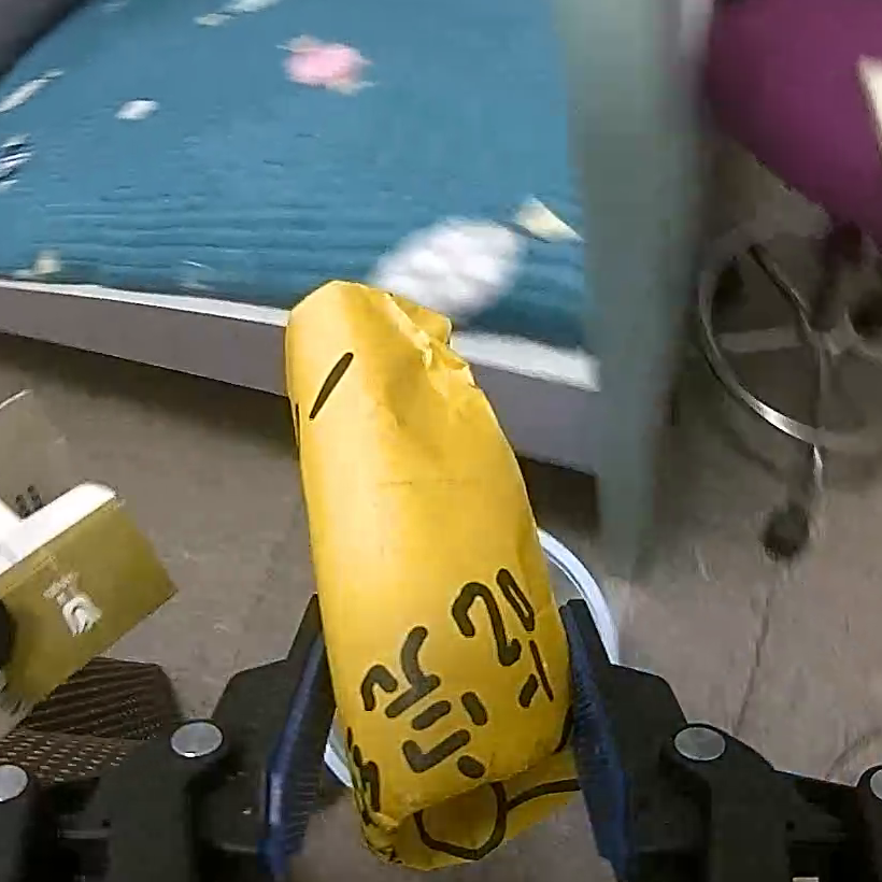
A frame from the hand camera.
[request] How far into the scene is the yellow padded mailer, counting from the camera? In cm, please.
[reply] 9cm from the camera.
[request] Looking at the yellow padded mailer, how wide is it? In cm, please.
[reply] My estimate is 4cm.
